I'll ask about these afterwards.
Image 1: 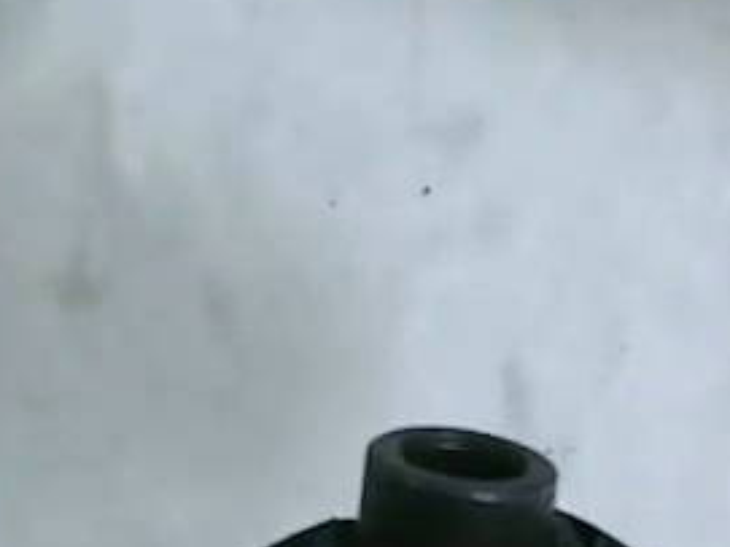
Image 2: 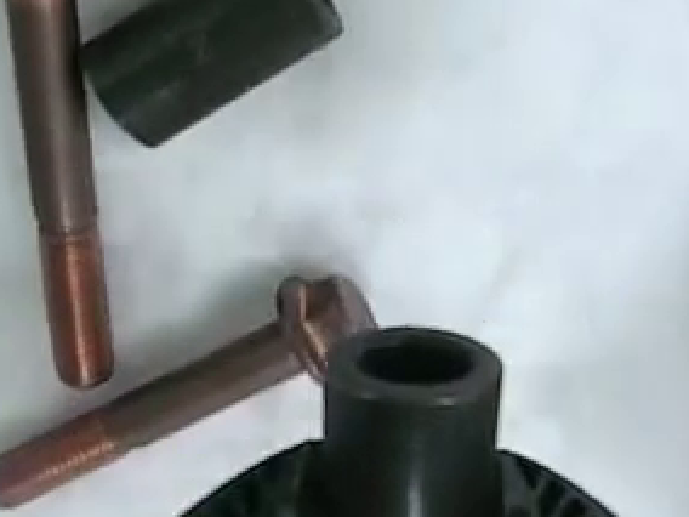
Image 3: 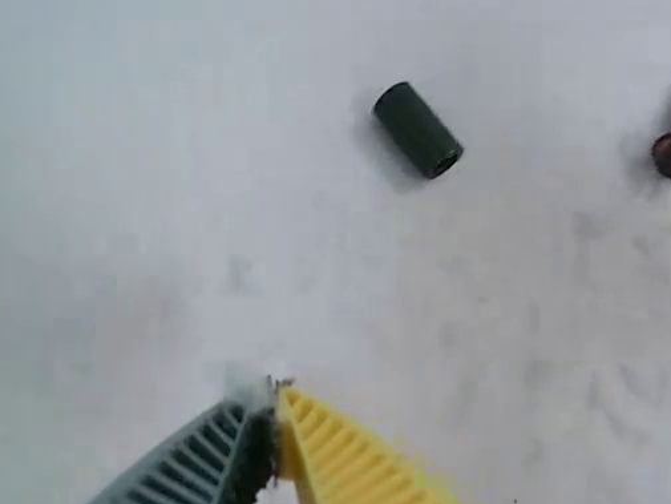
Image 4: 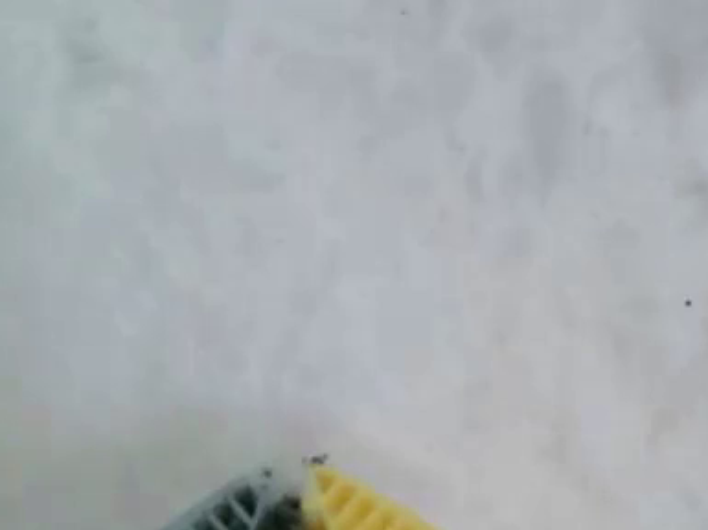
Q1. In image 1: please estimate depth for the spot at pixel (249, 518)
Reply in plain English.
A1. Seen from the camera, the spot at pixel (249, 518) lies at a depth of 17.0cm.

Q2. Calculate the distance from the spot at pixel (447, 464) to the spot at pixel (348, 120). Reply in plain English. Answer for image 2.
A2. Taking depth into account, the spot at pixel (447, 464) and the spot at pixel (348, 120) are 6.9cm apart.

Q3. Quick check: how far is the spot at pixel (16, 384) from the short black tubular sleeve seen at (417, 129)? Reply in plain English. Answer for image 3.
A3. Measured point to point, the spot at pixel (16, 384) and the short black tubular sleeve seen at (417, 129) are 16.8cm apart.

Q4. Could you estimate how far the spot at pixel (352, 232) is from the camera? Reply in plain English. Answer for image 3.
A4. By my estimate, the spot at pixel (352, 232) is 22.7cm from the camera.

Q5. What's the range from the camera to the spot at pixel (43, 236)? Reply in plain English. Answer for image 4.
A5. The distance from the camera to the spot at pixel (43, 236) is 16.2cm.

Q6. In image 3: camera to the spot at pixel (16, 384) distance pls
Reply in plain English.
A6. The spot at pixel (16, 384) has a depth from the camera of 20.0cm.

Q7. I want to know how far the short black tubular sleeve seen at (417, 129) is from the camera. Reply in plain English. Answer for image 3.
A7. The depth of the short black tubular sleeve seen at (417, 129) is 22.6cm.

